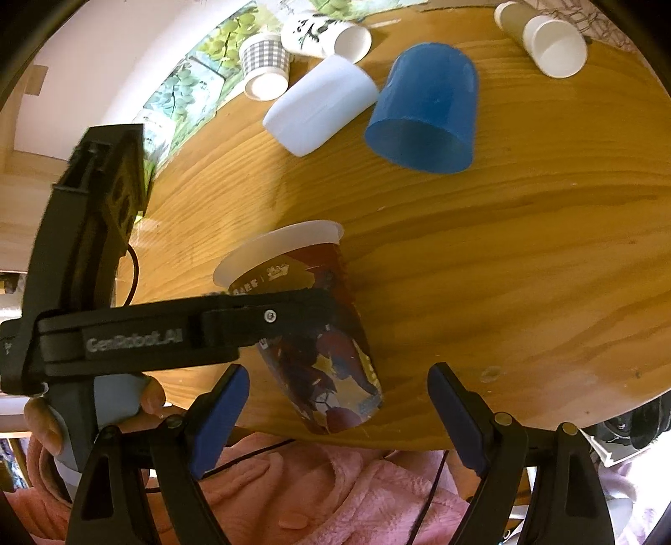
Q1. Please compute the straight-line distance between pixel [437, 166] and pixel [365, 90].
[1] 163 mm [2] 83 mm
A1. 2

Q2. Pixel [407, 94] further away than pixel [437, 166]?
[1] No [2] Yes
A2. 1

Q3. how far between pixel [301, 95] and pixel [505, 426]
[1] 388 mm [2] 235 mm
A3. 2

Q4. What's the 3D distance pixel [407, 94] to pixel [159, 398]?
[1] 427 mm [2] 60 mm [3] 222 mm [4] 115 mm
A4. 3

Q5. Guess how far pixel [365, 90] is from the lens.
[1] 87 mm [2] 152 mm
A5. 2

